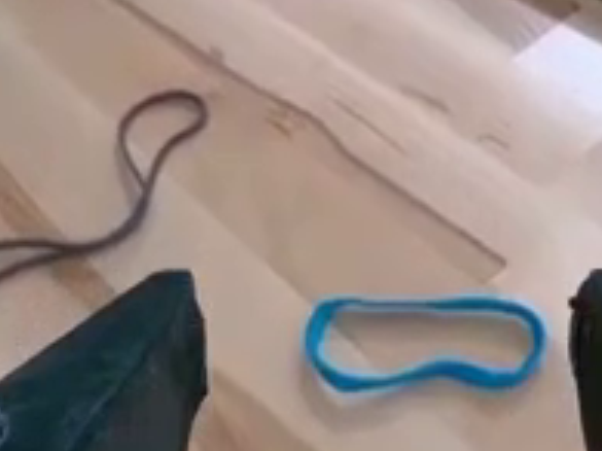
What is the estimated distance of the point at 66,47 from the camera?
43.9 cm

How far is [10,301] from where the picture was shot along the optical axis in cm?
34.8

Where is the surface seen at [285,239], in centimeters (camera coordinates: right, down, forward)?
(-0.5, 0.4, 34.7)

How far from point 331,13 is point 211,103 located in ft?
0.23

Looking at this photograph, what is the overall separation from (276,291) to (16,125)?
146mm

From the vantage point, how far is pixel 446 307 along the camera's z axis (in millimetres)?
318

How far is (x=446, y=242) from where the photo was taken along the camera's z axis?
0.34 m

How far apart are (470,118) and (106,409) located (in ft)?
1.03

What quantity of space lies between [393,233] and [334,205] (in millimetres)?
24

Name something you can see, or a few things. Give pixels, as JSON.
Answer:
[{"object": "small blue band", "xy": [427, 338]}]

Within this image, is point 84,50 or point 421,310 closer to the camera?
point 421,310

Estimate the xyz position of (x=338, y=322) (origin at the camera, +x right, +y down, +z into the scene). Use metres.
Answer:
(0.012, 0.030, 0.321)

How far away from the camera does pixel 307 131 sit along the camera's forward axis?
0.38 metres

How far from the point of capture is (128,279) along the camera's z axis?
346mm

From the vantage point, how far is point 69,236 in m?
0.36

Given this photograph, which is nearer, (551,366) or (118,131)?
(551,366)

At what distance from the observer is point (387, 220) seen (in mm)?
346
